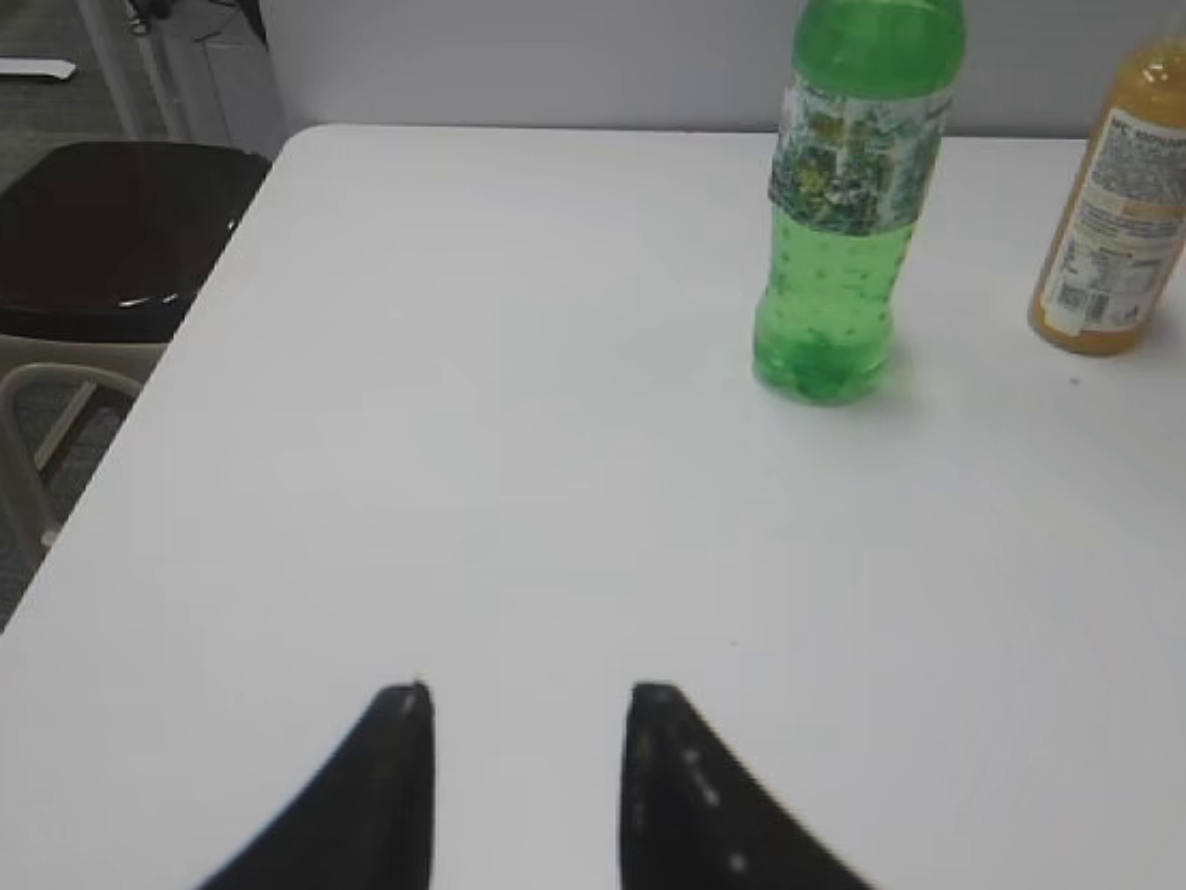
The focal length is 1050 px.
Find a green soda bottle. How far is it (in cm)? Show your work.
Position in the image: (846, 204)
Edge pixels: (768, 180), (920, 208)
Apparent span = √((920 - 768)² + (208 - 180)²) = 155 px
True span ≈ 5.9 cm
Distance = focal length · true span / apparent span = 1050 · 5.9 / 155 = 40.0 cm
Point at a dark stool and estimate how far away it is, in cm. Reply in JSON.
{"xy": [93, 258], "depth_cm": 86.5}
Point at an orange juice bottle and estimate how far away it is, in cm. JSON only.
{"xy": [1118, 204], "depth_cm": 43.7}
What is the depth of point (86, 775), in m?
0.368
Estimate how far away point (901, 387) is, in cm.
48.1
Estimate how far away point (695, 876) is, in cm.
8.3
